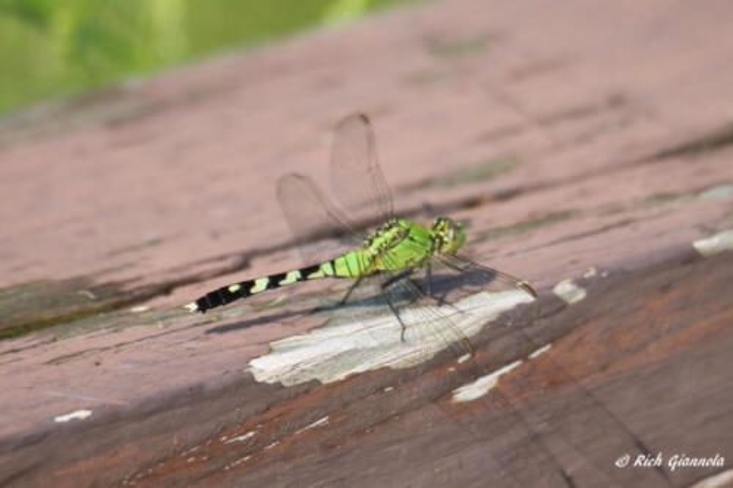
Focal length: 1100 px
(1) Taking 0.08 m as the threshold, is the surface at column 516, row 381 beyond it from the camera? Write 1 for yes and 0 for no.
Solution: 1
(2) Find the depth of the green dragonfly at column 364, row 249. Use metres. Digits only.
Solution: 0.198
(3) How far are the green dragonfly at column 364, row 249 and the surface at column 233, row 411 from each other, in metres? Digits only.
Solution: 0.065
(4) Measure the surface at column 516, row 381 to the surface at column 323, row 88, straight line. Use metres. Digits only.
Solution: 0.110
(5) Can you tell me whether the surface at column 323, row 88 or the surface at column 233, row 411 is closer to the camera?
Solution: surface at column 233, row 411
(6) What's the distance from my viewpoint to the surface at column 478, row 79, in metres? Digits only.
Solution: 0.234
